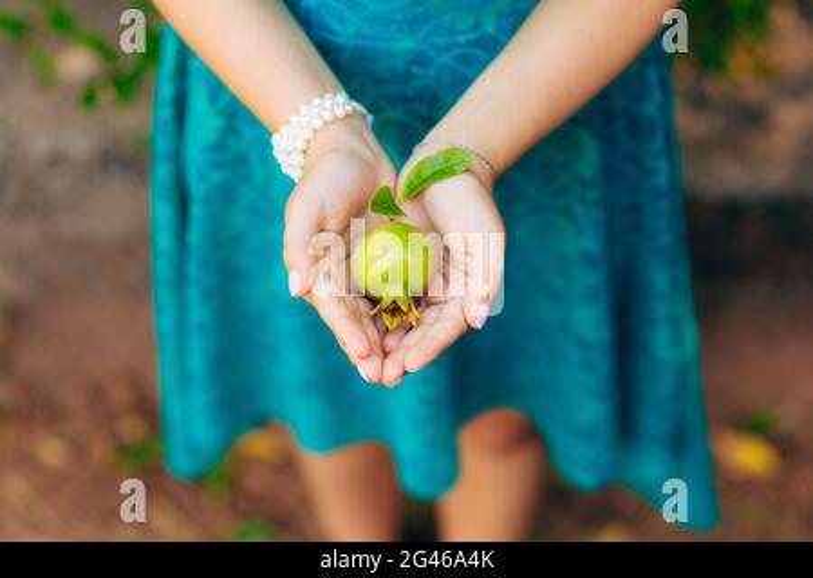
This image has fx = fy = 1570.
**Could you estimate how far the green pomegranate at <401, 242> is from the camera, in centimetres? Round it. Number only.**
98

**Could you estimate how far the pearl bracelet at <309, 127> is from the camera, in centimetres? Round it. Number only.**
102

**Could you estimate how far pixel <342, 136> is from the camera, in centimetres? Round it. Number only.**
102

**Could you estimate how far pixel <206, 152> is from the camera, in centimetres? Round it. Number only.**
114

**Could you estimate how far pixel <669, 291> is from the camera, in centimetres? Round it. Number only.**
119

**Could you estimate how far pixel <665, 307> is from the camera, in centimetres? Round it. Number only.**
120

